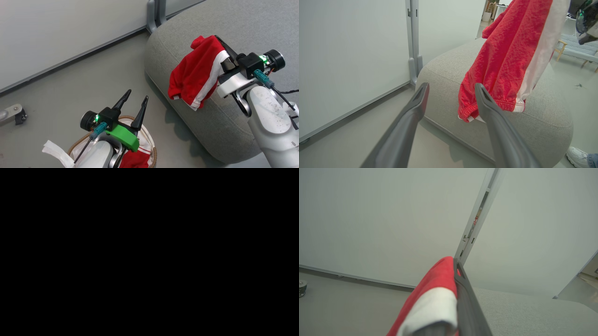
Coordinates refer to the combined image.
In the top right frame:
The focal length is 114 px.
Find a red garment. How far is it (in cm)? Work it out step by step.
Location: (504, 58)
Opposite edges: (482, 46), (543, 71)
Size in the image = sqrt((543 - 482)**2 + (71 - 46)**2) = 66 px
True size ~ 11.2 cm
Depth = focal length * true size / size in the image = 114 * 11.2 / 66 = 19.3 cm
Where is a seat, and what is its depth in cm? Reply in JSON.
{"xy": [444, 69], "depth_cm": 42.1}
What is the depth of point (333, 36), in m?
0.364
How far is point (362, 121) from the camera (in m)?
0.559
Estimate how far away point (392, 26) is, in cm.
53.0
